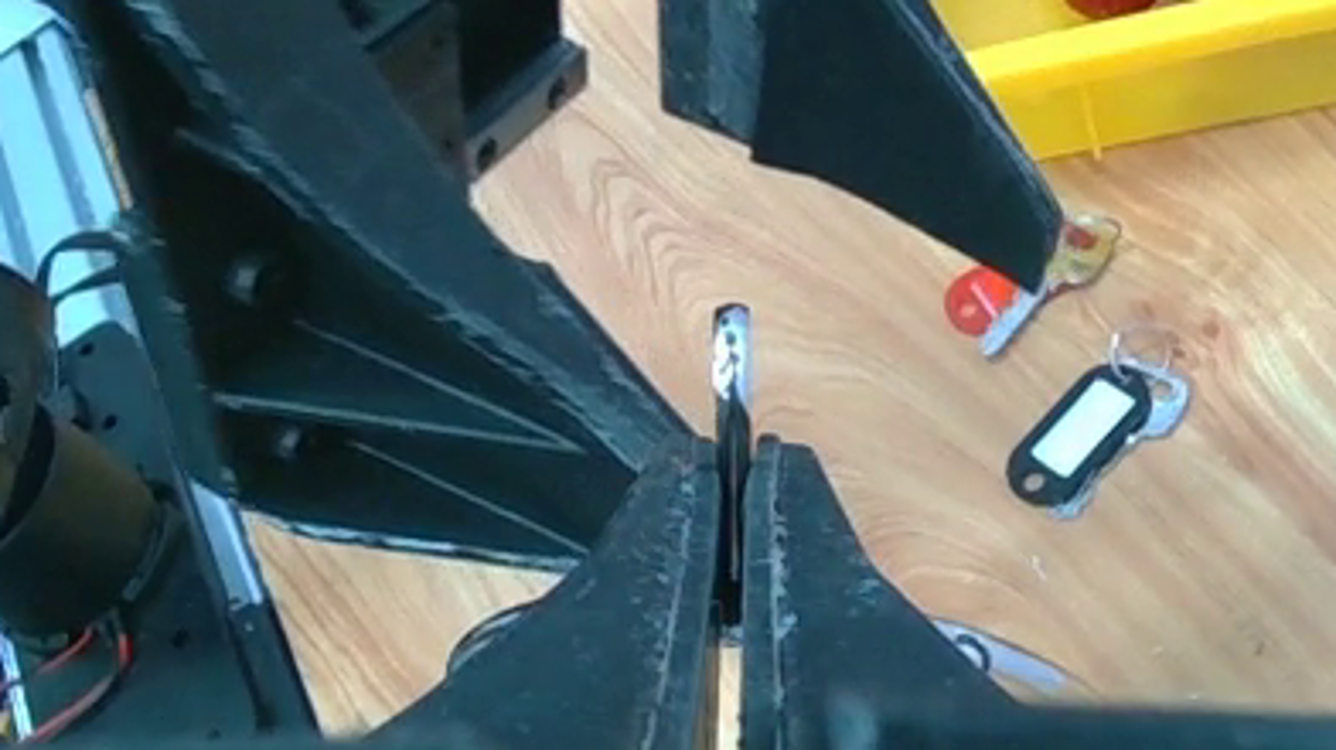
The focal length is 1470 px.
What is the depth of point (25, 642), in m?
0.47
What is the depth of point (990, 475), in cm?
41.2
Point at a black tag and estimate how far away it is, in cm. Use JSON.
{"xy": [1092, 424], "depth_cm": 40.7}
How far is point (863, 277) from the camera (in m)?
0.46
